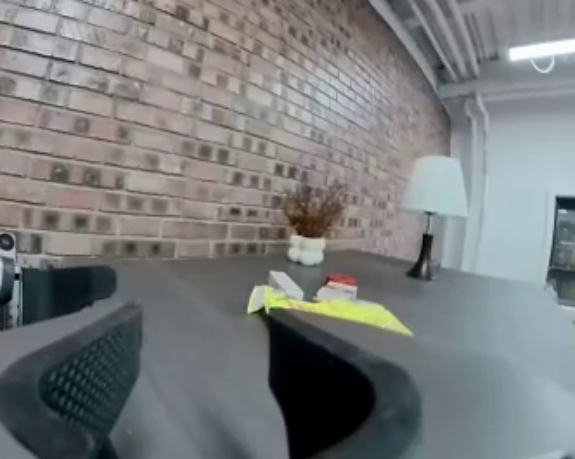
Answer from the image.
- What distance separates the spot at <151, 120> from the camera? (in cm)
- 58.9 cm
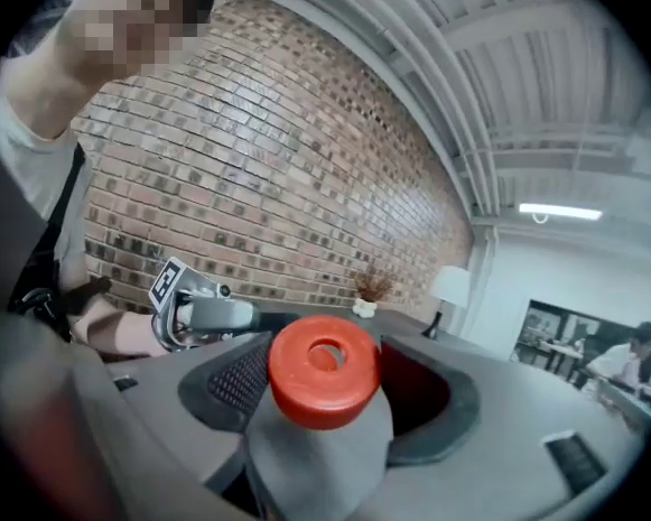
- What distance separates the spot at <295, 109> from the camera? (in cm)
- 62.0 cm
